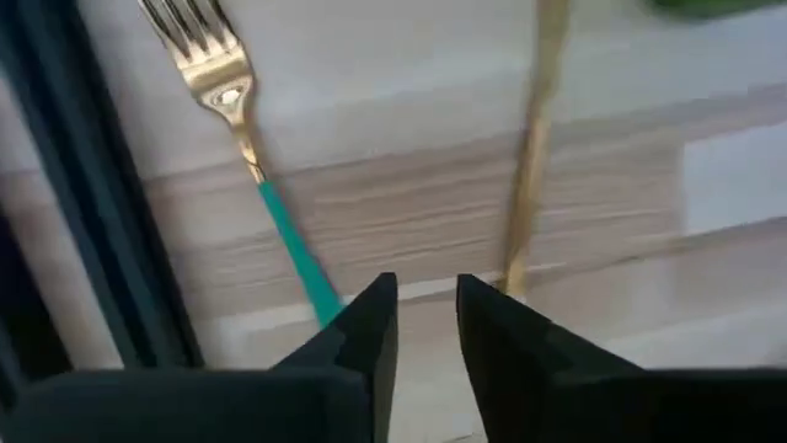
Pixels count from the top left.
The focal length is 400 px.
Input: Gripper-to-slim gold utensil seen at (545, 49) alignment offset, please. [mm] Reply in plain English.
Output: Approximately 50 millimeters right and 68 millimeters up.
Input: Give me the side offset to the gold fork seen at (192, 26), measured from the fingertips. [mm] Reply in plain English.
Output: My estimate is 86 millimeters left.
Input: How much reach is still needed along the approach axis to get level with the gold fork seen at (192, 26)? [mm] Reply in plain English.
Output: Approx. 66 millimeters.
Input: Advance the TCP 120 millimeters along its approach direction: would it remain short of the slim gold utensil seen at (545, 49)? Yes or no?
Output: No.
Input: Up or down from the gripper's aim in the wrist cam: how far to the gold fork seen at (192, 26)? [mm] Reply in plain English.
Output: Move 75 millimeters up.
